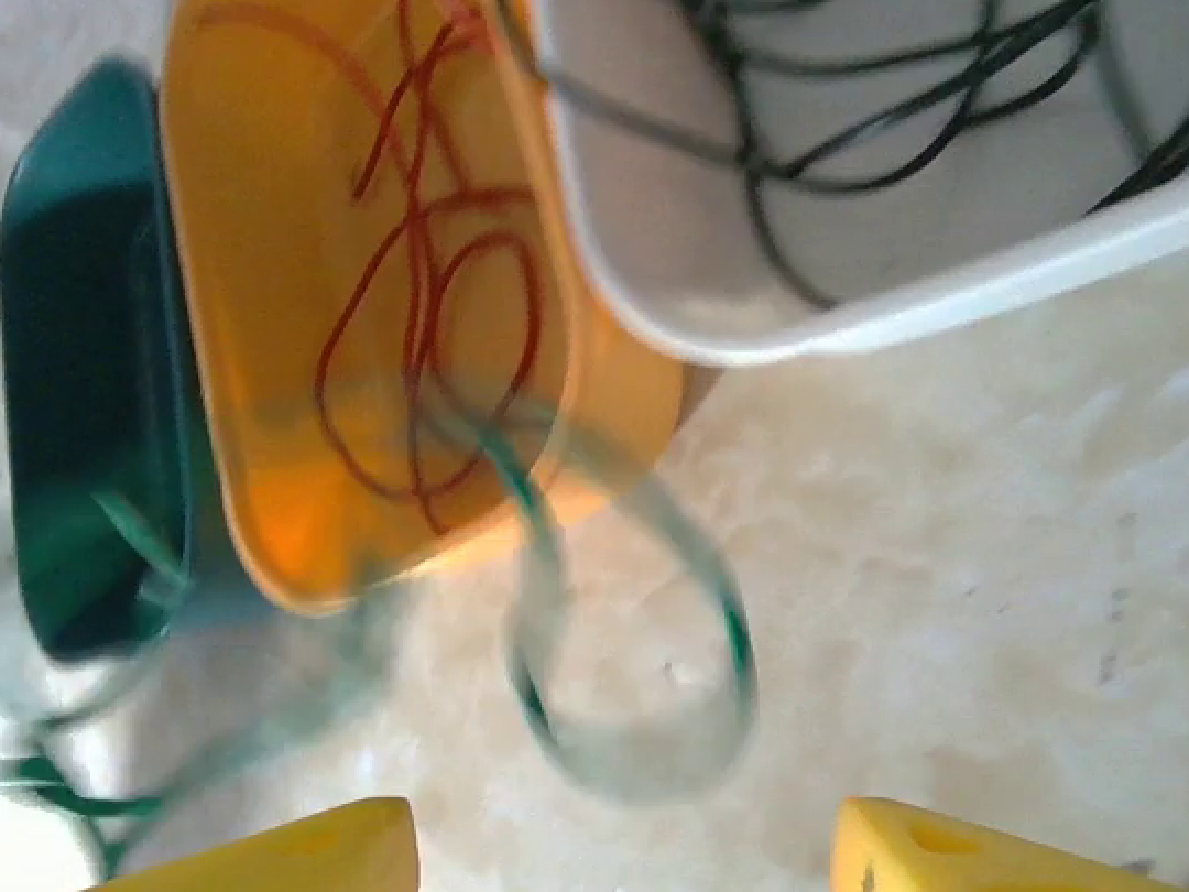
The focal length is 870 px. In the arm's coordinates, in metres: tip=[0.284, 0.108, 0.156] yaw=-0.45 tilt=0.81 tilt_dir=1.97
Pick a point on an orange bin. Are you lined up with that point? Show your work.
Orange bin: pixel (269, 117)
Going straight down, the gripper lands at: (992, 681)
Offset right in the image ~ -0.258 m
Offset up in the image ~ 0.206 m
Image right, in the arm's axes = (cos(yaw), sin(yaw)) = (cos(-0.45), sin(-0.45)) = (0.900, -0.435)
Image up, in the arm's axes = (-sin(yaw), cos(yaw)) = (0.435, 0.900)
Move = offset right * image right + offset up * image up = -0.258 * (0.900, -0.435) + 0.206 * (0.435, 0.900) = (-0.143, 0.298) m
Target = tip + move = (0.284, 0.108) + (-0.143, 0.298) = (0.141, 0.406) m
Distance to move = sqrt((-0.143)**2 + 0.298**2) = 0.331 m
Lined up (within 0.02 m)? 0.331 >= 0.02, so no
